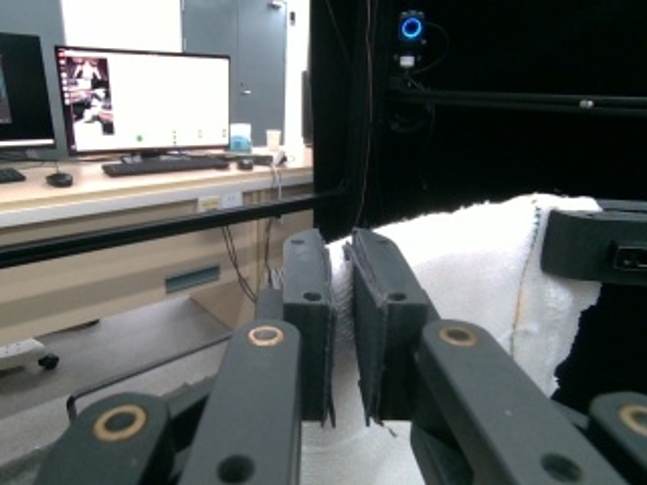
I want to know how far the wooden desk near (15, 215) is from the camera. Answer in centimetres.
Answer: 105.5 cm
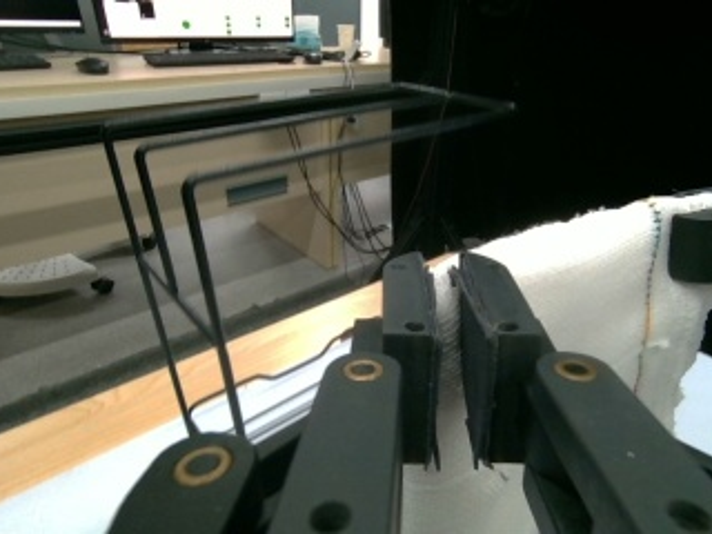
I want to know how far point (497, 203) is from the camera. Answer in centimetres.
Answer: 158.3 cm
